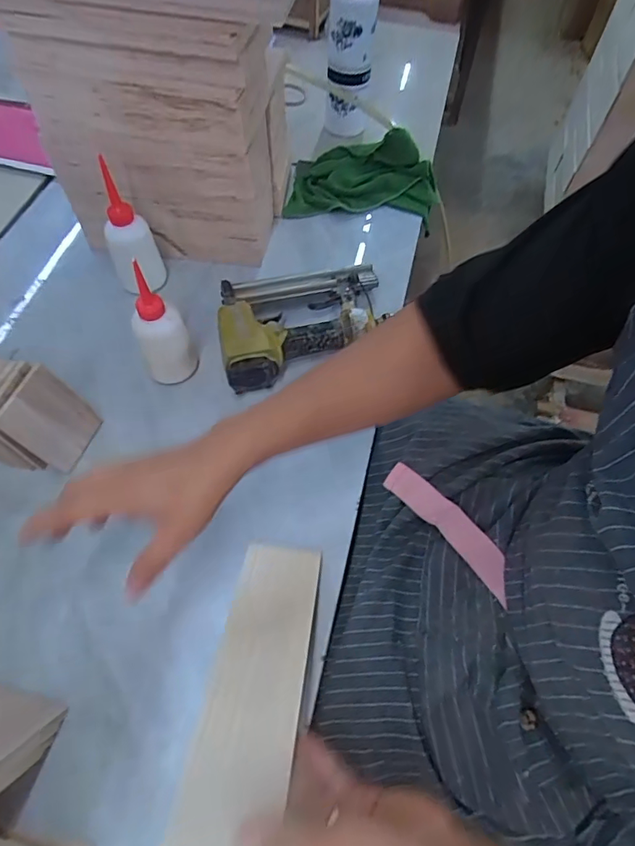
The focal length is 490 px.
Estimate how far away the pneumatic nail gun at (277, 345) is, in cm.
63.1
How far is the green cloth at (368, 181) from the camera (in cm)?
77.5
